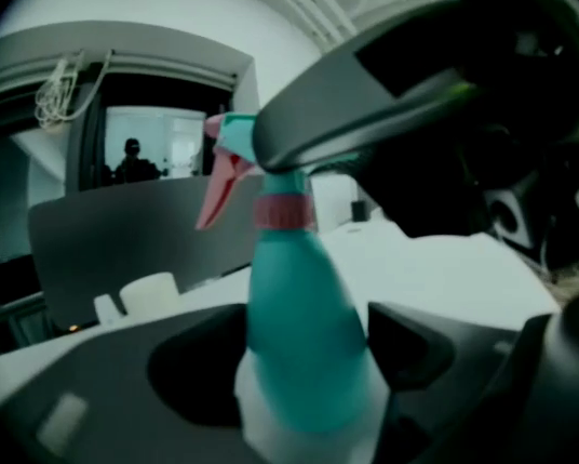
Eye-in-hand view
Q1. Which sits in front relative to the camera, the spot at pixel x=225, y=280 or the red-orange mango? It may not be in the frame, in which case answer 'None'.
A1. None

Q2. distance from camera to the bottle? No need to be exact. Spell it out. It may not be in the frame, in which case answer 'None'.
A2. six centimetres

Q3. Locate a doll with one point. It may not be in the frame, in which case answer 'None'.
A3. None

